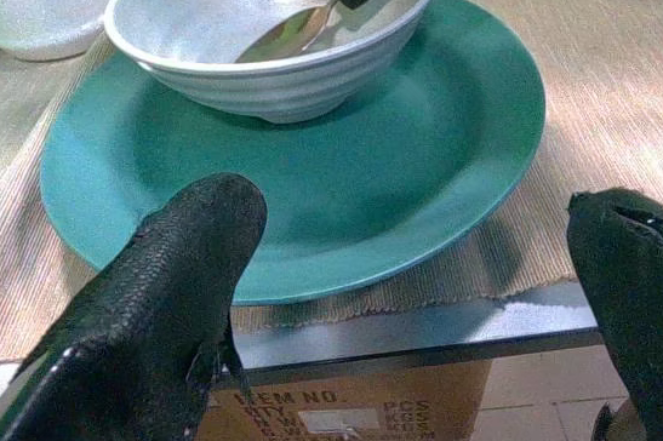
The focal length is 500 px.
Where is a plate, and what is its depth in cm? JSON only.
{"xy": [372, 184], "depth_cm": 21.4}
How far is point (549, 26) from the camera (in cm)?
30.1
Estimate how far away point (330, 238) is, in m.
0.195
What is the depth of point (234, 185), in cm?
9.1
